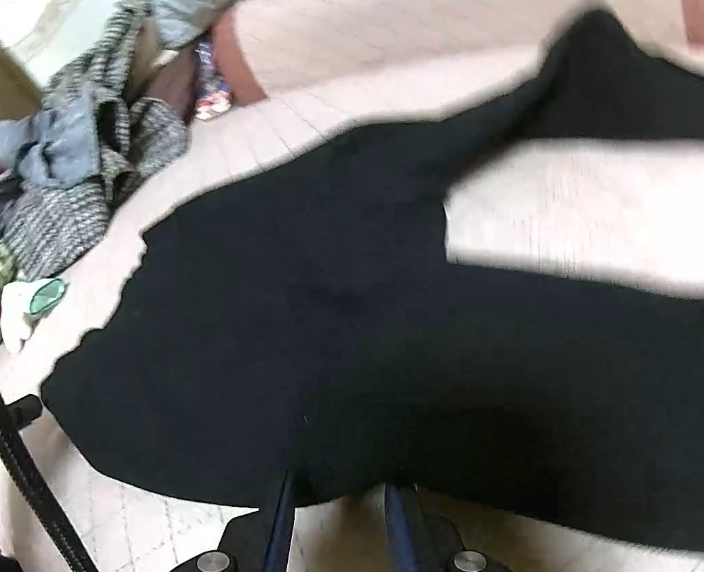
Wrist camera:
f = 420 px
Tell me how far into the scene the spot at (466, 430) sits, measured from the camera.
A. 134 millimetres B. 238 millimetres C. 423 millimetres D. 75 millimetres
A. 134 millimetres

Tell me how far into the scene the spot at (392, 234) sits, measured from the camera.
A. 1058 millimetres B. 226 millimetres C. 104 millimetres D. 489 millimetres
B. 226 millimetres

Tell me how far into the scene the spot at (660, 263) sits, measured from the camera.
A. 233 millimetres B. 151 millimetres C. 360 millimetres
B. 151 millimetres

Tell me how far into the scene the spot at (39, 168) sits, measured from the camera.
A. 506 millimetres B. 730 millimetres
A. 506 millimetres

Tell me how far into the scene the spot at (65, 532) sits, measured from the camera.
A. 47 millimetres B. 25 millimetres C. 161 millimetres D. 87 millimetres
A. 47 millimetres

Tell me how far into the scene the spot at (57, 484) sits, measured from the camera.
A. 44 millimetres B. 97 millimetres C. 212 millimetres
C. 212 millimetres

